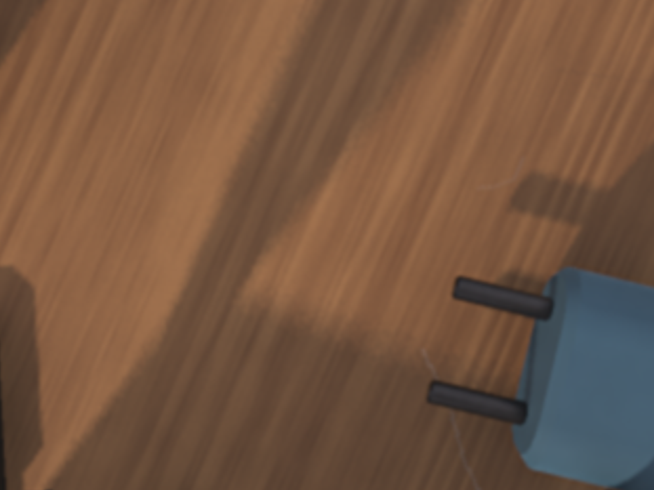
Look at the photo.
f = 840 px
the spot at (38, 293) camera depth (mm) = 166
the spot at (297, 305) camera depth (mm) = 164
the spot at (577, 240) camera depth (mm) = 160
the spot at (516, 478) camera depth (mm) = 164
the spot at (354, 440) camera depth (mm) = 165
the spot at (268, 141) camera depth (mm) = 162
